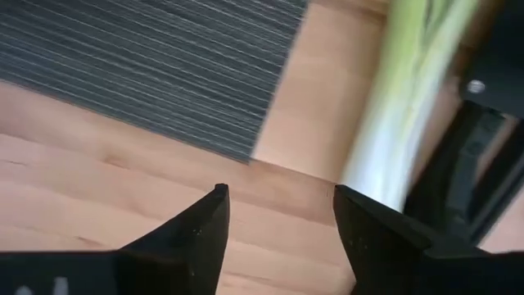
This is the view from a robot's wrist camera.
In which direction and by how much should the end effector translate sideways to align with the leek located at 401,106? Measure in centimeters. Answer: 8.5 centimeters right
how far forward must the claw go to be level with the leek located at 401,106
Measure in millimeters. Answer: around 83 millimeters
